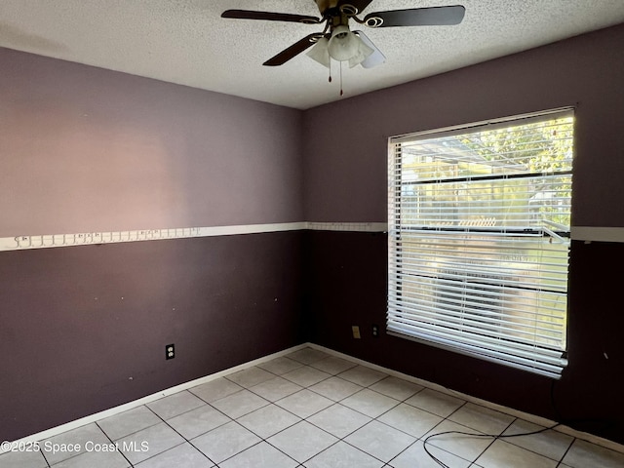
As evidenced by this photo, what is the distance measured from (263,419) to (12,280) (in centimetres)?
180

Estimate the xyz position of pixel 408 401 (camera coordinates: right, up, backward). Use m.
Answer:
(0.71, -1.23, -2.88)

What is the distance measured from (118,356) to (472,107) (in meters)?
3.05

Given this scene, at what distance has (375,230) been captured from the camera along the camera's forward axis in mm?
3357

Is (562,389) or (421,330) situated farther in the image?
(421,330)

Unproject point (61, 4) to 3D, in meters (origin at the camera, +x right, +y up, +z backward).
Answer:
(-1.17, 1.07, -1.83)

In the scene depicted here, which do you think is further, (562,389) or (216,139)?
(216,139)

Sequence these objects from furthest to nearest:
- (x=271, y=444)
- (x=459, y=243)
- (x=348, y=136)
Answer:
(x=348, y=136), (x=459, y=243), (x=271, y=444)

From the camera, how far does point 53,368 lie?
2.50m

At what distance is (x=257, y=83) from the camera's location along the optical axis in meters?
3.05

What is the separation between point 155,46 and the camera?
2324mm

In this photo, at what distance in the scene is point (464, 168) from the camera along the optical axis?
2.82 m

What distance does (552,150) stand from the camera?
243cm

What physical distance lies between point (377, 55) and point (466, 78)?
115cm

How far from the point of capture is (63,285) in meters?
2.53

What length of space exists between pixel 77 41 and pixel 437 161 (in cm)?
247

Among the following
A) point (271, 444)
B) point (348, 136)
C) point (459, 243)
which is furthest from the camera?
point (348, 136)

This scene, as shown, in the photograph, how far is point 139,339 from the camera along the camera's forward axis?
287 centimetres

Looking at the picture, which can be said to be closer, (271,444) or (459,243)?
(271,444)

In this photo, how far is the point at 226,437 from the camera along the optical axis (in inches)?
96.6

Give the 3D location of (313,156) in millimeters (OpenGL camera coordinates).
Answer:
(14, 764, -3846)

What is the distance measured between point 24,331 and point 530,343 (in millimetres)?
3200

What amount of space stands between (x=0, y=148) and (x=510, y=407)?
3.62 metres
